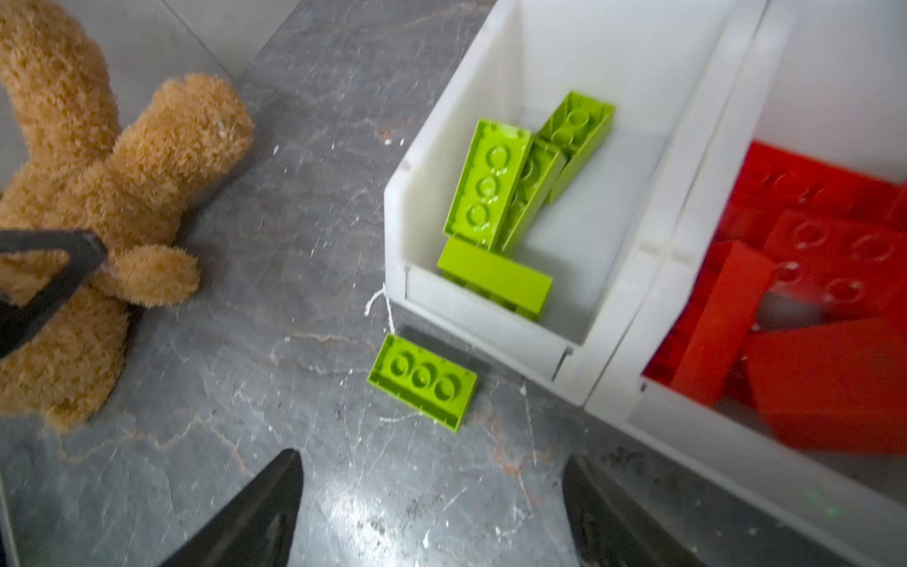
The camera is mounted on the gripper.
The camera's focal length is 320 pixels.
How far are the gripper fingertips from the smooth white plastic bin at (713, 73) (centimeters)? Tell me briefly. Close to 17.2 centimetres.
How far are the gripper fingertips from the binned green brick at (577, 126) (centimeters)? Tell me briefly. Close to 19.9 centimetres.
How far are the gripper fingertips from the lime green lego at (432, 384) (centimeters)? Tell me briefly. Close to 9.6 centimetres.
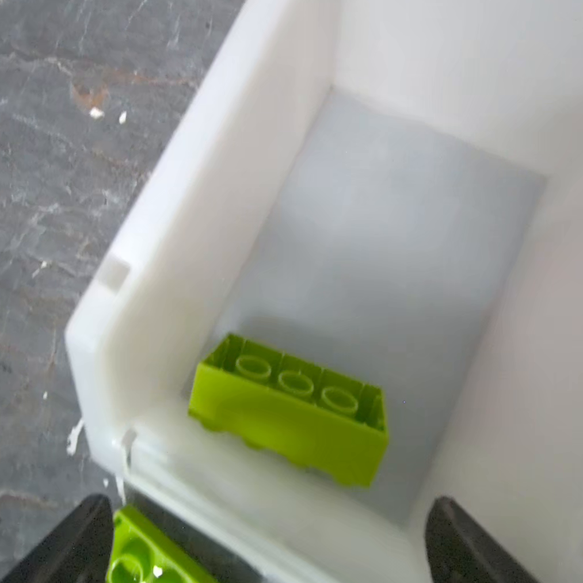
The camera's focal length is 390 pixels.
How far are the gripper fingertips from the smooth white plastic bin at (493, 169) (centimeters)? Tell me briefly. Close to 15.2 centimetres.
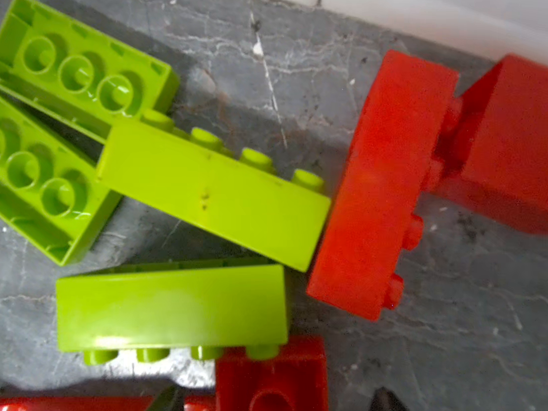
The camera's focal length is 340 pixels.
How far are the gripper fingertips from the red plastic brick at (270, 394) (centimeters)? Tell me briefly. Close to 0.3 centimetres.
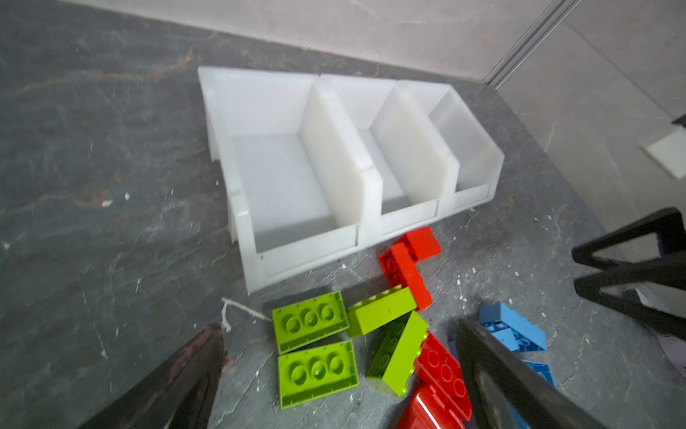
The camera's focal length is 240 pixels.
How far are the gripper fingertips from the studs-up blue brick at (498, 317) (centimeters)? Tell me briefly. Close to 25.6 centimetres.
